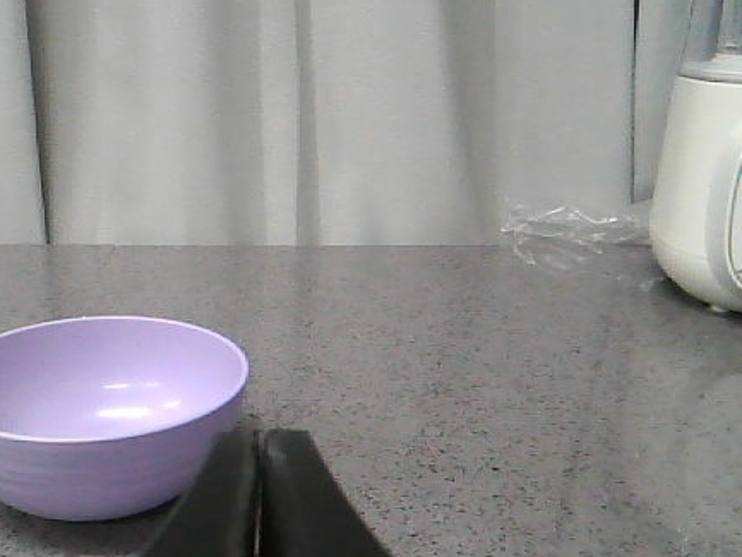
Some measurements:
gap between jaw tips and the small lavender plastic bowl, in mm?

approximately 309 mm

